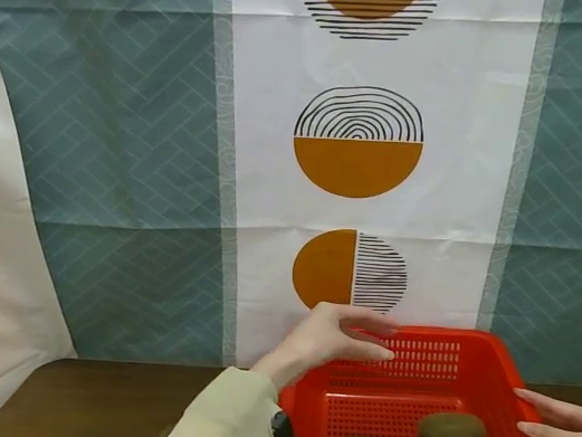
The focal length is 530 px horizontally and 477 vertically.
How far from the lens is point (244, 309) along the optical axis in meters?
0.73

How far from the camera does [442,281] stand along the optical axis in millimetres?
681

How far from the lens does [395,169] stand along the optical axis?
0.64 metres

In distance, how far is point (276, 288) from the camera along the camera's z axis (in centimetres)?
71.4

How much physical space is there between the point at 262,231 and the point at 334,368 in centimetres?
22.3

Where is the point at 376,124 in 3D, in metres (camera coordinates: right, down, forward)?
(0.101, -0.122, 0.628)

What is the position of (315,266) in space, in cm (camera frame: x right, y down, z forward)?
(3.2, 7.1, 69.2)

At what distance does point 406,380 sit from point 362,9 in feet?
1.64

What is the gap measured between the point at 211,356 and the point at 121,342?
0.436 feet

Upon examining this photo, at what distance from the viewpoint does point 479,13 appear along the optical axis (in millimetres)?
576

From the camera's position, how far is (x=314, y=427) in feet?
2.04

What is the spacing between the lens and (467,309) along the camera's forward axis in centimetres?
69.5

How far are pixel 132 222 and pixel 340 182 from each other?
26.7cm

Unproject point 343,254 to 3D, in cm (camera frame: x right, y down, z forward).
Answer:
(6.8, 5.3, 67.9)

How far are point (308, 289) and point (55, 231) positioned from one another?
337mm

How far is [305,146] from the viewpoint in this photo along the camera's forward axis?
649 millimetres

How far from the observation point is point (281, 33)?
59.2cm
